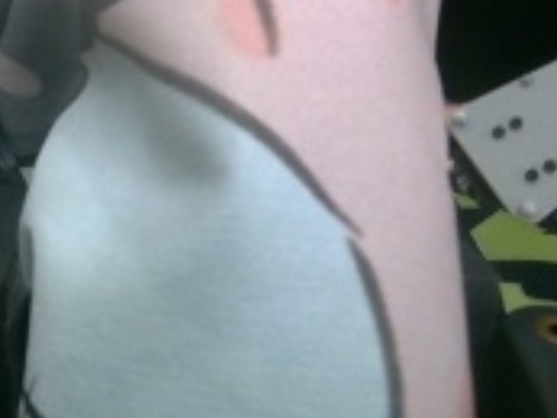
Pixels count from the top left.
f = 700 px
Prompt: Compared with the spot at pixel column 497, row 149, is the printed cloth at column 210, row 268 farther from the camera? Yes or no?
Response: No.

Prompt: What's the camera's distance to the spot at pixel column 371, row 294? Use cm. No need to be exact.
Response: Around 6 cm.

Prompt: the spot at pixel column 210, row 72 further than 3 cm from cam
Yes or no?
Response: Yes.

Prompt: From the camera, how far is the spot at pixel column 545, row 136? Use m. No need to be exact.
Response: Depth: 0.29 m.

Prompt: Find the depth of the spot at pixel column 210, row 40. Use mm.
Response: It's 56 mm away.

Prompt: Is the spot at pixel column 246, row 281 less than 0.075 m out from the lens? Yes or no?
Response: Yes.

